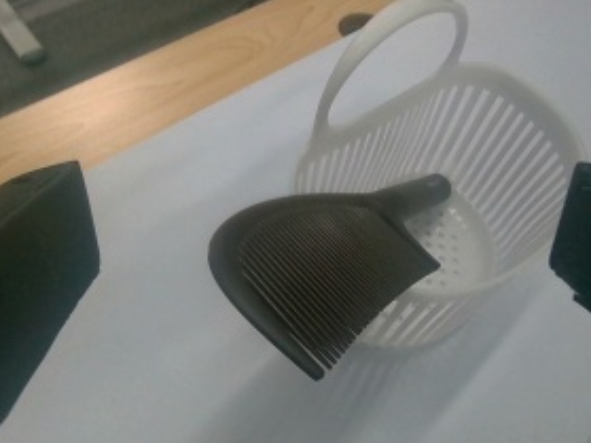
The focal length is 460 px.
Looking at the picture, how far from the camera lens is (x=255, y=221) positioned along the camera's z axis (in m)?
0.137

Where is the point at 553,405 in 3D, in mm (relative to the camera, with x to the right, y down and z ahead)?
(133, 95, 235)

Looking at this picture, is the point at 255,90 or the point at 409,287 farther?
the point at 255,90

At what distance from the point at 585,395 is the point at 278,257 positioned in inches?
8.18

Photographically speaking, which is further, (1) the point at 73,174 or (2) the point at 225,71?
(2) the point at 225,71

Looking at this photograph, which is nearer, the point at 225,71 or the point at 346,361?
the point at 346,361

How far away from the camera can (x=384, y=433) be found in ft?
0.732

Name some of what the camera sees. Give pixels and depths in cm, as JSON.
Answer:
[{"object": "black slotted scoop", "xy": [323, 270], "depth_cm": 13.6}, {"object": "basket", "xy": [524, 115], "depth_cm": 22.9}]

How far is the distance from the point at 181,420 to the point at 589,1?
502 millimetres

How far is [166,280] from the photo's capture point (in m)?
0.258

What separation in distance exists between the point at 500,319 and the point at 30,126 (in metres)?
0.345

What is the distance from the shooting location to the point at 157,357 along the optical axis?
23.5 centimetres

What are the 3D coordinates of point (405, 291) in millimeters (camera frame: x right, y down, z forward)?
(37, 24, 156)

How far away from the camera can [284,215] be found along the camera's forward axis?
14.9 cm

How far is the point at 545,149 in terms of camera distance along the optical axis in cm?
22.2

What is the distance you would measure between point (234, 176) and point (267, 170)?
0.023 metres

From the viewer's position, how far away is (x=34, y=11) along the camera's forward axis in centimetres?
140.9

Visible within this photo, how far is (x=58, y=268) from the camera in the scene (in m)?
0.075
